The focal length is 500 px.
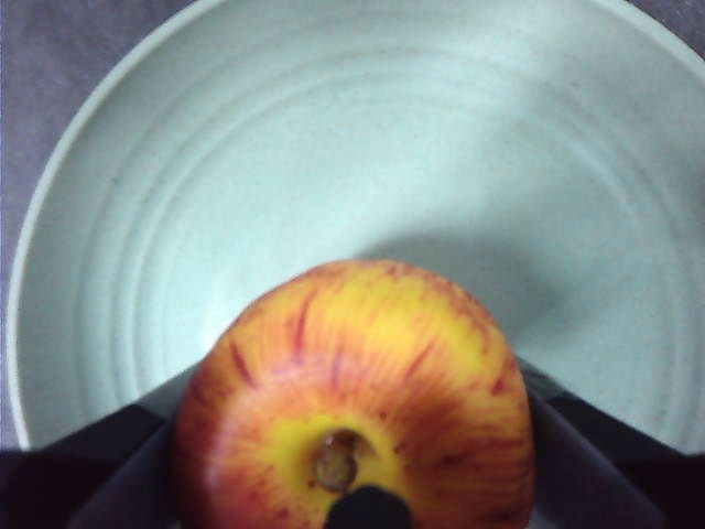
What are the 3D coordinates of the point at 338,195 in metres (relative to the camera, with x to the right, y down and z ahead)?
(-0.006, -0.019, 0.140)

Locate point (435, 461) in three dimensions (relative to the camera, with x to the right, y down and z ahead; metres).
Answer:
(0.011, 0.031, 0.077)

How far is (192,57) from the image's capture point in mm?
124

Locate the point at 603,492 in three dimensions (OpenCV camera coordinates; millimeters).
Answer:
(40, 37, 82)

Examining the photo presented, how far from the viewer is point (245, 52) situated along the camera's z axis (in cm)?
12.7

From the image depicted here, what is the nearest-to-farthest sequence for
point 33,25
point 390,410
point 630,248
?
1. point 390,410
2. point 630,248
3. point 33,25

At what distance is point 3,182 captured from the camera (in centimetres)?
15.6

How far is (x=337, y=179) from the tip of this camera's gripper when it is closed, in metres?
0.050

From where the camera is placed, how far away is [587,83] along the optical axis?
0.391 ft

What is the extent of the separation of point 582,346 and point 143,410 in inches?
4.19

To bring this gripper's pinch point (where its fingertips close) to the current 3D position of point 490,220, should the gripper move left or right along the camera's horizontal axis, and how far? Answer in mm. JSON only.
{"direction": "right", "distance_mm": 35}

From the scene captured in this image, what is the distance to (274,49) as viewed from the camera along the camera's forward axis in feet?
0.423

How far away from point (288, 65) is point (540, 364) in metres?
0.105

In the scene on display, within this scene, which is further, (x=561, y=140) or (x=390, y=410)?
(x=561, y=140)

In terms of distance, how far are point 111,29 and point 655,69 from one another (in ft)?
0.483

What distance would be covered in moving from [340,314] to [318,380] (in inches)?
0.43

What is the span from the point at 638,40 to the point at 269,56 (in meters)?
0.087

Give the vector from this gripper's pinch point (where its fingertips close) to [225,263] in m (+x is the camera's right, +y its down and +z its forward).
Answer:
(-0.040, -0.026, 0.013)

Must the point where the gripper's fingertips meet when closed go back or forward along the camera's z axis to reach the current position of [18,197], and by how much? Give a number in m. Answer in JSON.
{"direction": "forward", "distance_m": 0.022}

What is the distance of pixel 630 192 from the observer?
12.3 centimetres

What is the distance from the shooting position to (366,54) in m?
0.132

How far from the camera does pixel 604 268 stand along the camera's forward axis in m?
0.128

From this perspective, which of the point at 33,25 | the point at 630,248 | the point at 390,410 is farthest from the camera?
the point at 33,25

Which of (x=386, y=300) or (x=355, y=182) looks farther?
(x=355, y=182)

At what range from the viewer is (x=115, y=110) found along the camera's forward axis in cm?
12.8

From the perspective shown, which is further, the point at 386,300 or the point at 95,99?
the point at 95,99
